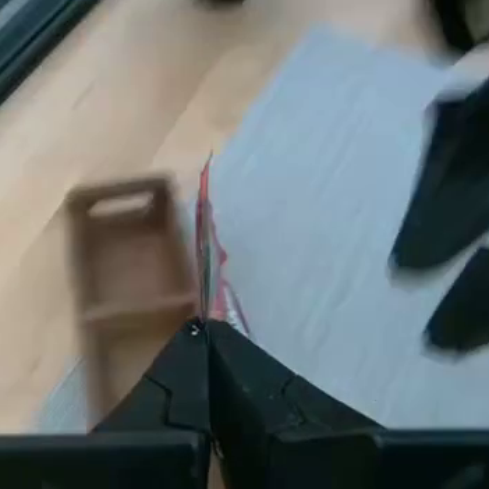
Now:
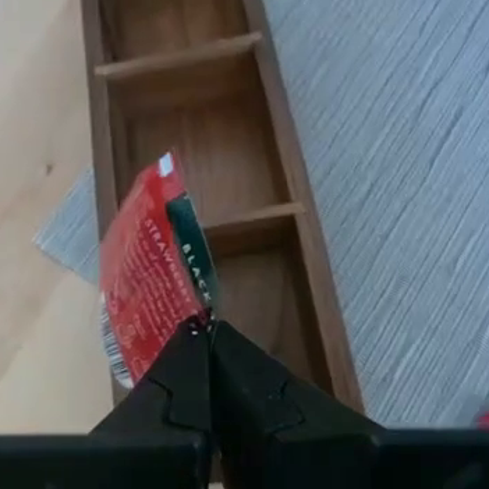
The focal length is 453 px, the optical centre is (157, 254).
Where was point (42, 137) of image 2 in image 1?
[30, 341]
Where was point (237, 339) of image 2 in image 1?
on the gripper
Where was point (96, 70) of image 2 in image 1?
[88, 314]
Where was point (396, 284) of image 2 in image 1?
hidden
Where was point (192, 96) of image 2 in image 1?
[152, 324]
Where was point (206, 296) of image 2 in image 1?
moved
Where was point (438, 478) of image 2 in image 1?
on the gripper
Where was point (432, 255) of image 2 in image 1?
hidden
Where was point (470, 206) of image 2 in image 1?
hidden
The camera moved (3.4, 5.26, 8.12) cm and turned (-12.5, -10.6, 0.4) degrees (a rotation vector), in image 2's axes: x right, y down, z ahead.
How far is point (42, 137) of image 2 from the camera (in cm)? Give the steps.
Same point in image 1: (30, 341)
Lens distortion: small
Without the rotation = (30, 341) rotated by (12.5, 10.6, -0.4) degrees = (119, 240)
Disparity in y = 240 - 137 = 103 px
Pixels from centre = 240 - 254 = -14 px
Depth = (focal length * move down - pixels from centre * move ahead) / disparity = (453 * 5.26 - (-14) * 8.12) / 103 = (2382.78 - (-113.68)) / 103 = 2496.46 / 103 = 24.2 cm
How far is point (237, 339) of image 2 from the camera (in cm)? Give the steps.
Same point in image 1: it moves with the camera, so can't triangulate
Depth by eye: about 9.3 cm
